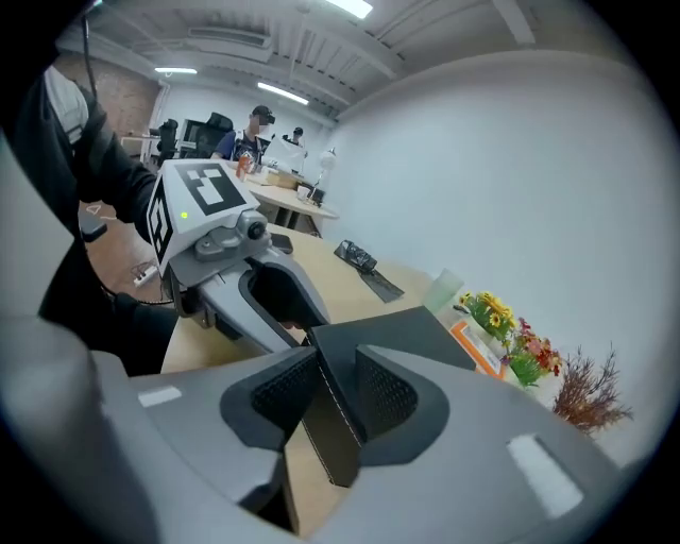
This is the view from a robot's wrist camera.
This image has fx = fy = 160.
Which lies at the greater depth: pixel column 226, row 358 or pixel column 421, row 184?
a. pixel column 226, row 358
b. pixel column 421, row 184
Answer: b. pixel column 421, row 184
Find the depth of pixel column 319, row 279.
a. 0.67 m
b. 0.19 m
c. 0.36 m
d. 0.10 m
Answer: c. 0.36 m
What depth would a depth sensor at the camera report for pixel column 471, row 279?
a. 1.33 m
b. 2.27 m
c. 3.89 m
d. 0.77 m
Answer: d. 0.77 m
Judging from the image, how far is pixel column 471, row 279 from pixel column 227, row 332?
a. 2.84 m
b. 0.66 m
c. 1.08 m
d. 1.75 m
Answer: c. 1.08 m
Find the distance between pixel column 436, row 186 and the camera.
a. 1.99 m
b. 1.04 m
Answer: b. 1.04 m
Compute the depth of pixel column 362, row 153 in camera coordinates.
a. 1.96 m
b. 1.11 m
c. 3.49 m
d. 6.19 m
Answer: a. 1.96 m
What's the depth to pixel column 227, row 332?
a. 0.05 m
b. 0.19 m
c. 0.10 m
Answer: c. 0.10 m
